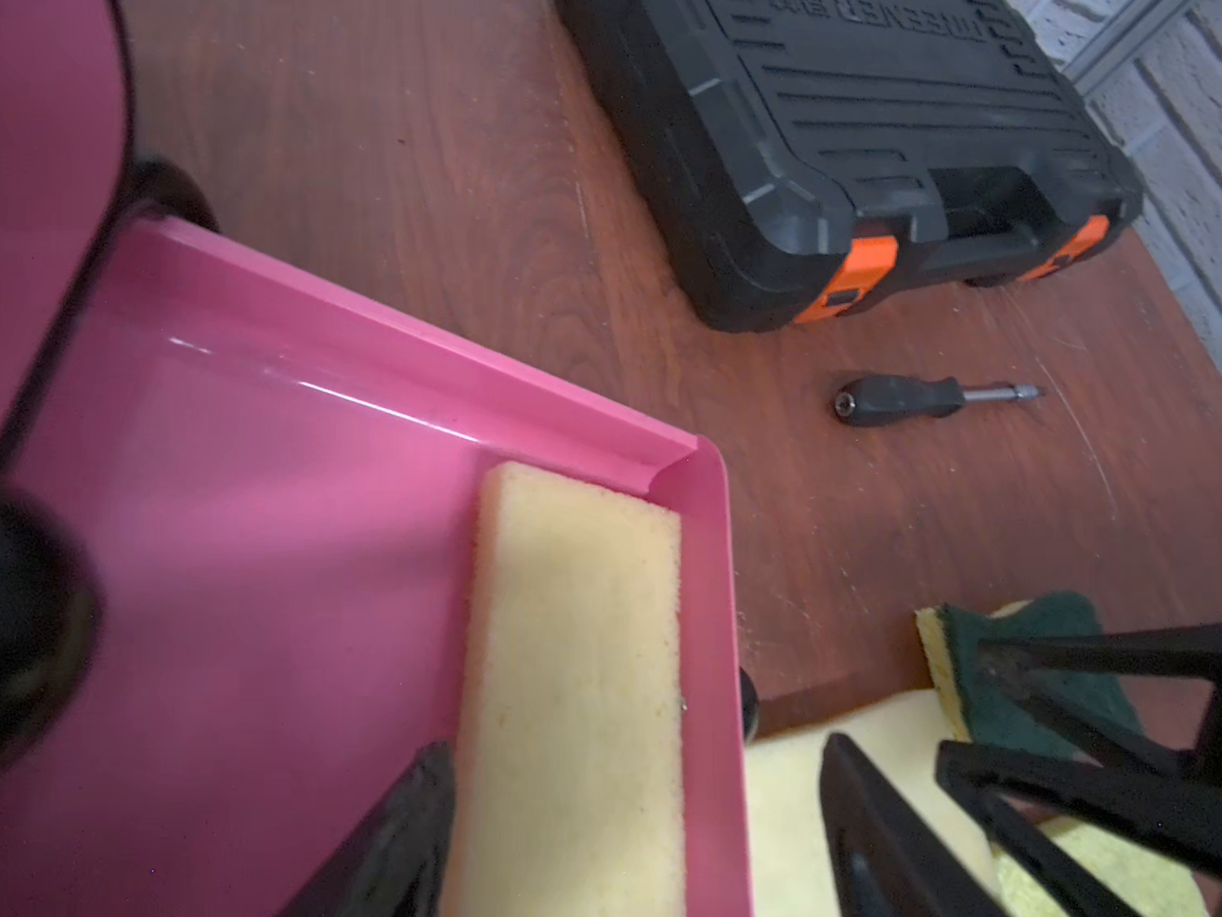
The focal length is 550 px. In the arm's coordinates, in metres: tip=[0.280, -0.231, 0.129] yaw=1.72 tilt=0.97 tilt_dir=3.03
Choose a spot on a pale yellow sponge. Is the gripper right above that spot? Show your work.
Pale yellow sponge: pixel (577, 666)
Spot straight below the gripper: (553, 745)
Gap right in the image ≈ 0.006 m
Gap up in the image ≈ 0.020 m
Image right, in the arm's axes = (cos(yaw), sin(yaw)) = (cos(1.72), sin(1.72)) = (-0.149, 0.989)
Image up, in the arm's axes = (-sin(yaw), cos(yaw)) = (-0.989, -0.149)
Move = gap right · image right + gap up · image up = 0.006 · (-0.149, 0.989) + 0.020 · (-0.989, -0.149) = (-0.021, 0.003) m
New position = tip + move = (0.280, -0.231) + (-0.021, 0.003) = (0.259, -0.228) m
Length of the move = √((-0.021)² + 0.003²) = 0.021 m
Lined up (within 0.02 m)? 0.021 ≥ 0.02, so no
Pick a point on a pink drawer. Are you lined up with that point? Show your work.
Pink drawer: pixel (399, 355)
Spot straight below the gripper: (553, 745)
Gap right in the image ≈ -0.058 m
Gap up in the image ≈ 0.098 m
Image right, in the arm's axes = (cos(yaw), sin(yaw)) = (cos(1.72), sin(1.72)) = (-0.149, 0.989)
Image up, in the arm's axes = (-sin(yaw), cos(yaw)) = (-0.989, -0.149)
Move = gap right · image right + gap up · image up = -0.058 · (-0.149, 0.989) + 0.098 · (-0.989, -0.149) = (-0.088, -0.072) m
New position = tip + move = (0.280, -0.231) + (-0.088, -0.072) = (0.192, -0.303) m
Length of the move = √((-0.088)² + (-0.072)²) = 0.114 m
Lined up (within 0.02 m)? 0.114 ≥ 0.02, so no
